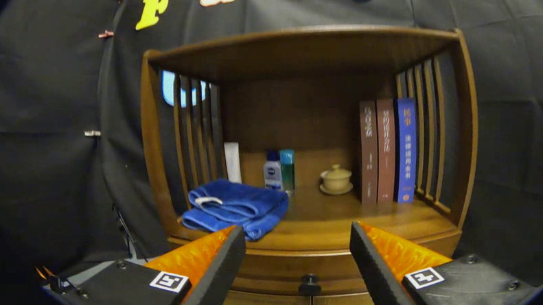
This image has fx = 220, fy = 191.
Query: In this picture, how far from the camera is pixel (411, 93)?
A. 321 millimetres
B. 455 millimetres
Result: B
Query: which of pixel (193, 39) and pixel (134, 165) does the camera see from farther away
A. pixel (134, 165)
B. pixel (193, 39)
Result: A
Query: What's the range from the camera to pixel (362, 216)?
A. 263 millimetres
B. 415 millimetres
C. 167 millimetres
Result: B
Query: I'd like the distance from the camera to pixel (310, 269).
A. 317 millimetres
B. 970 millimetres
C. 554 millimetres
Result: A
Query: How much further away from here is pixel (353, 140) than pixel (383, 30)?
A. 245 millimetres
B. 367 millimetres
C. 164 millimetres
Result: B
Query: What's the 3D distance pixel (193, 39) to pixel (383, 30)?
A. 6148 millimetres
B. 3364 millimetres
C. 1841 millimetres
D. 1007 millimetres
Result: D
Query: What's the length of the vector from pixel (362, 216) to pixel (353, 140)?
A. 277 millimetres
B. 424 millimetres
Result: A
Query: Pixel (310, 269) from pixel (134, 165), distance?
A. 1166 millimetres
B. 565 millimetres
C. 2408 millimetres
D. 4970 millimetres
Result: A
